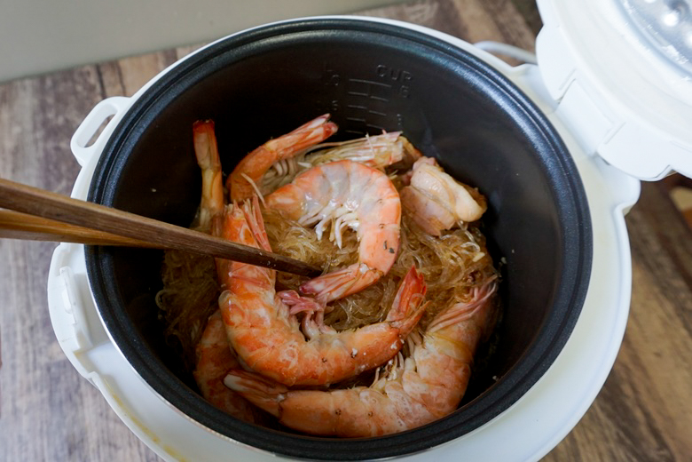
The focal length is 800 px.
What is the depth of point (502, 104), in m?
0.347
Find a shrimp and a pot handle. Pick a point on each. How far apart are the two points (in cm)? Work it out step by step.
Shrimp: at (214, 330), depth ≈ 34.8 cm
Pot handle: at (93, 126), depth ≈ 34.5 cm
Difference in the image plane ≈ 10.2 cm
Depth difference = 34.8 − 34.5 = 0.3 cm
Total distance = √(difference in the image plane² + depth difference²) = √(10.2² + 0.3²) = 10.2 cm
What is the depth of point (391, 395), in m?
0.334
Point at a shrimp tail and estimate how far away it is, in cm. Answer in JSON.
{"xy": [208, 174], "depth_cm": 37.1}
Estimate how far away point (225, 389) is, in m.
0.336
